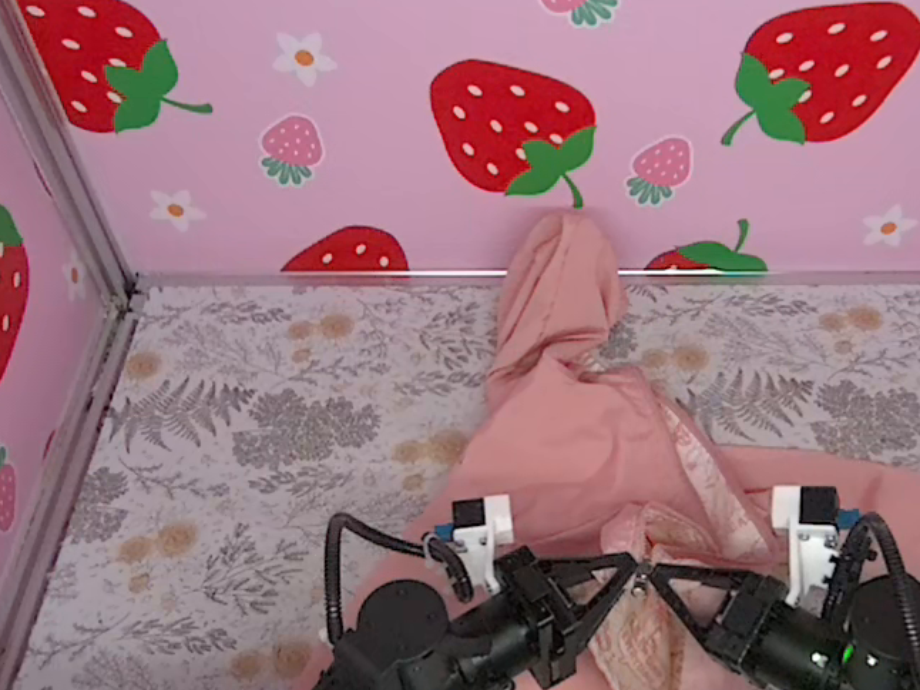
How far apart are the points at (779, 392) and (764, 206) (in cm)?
22.2
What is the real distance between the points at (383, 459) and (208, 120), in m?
0.408
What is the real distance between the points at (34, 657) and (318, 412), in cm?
35.2
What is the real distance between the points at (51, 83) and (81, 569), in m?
0.495
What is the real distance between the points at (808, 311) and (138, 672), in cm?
80.2
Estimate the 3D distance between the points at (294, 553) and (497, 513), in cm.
30.6
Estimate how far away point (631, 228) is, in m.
1.218
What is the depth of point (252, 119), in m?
1.111
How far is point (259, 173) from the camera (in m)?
1.161
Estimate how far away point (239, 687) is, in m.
0.924
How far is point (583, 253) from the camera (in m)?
1.087
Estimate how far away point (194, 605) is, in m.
0.976
